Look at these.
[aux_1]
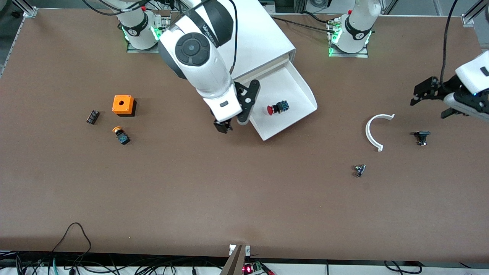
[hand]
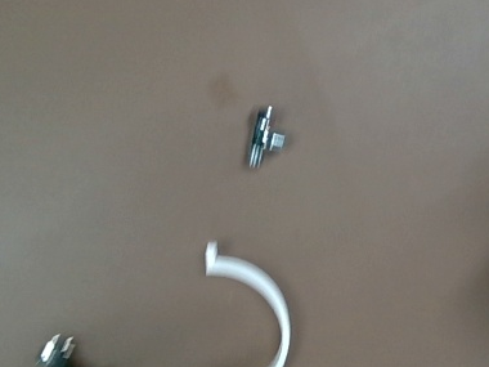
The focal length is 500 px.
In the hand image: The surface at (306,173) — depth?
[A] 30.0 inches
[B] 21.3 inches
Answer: B
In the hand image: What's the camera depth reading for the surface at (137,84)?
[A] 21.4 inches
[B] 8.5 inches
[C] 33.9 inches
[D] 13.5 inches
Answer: A
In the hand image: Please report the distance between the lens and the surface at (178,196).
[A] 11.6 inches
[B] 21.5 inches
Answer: B
